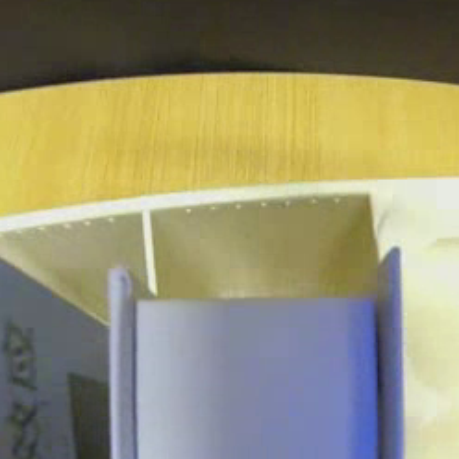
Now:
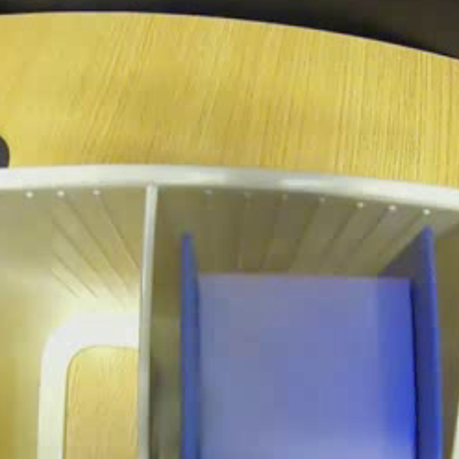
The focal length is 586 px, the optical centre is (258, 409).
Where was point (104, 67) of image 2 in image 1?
[10, 140]
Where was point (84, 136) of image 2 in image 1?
[9, 196]
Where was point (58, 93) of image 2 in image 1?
out of view
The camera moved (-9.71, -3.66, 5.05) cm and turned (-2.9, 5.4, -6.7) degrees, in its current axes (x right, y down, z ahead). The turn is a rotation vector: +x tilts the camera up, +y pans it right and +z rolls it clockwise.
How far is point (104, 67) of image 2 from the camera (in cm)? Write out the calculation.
In image 1: (10, 140)
Lens distortion: too large to triangulate
Depth ≈ 28.3 cm
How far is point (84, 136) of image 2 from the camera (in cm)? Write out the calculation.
In image 1: (9, 196)
Lens distortion: too large to triangulate
Depth ≈ 28.2 cm
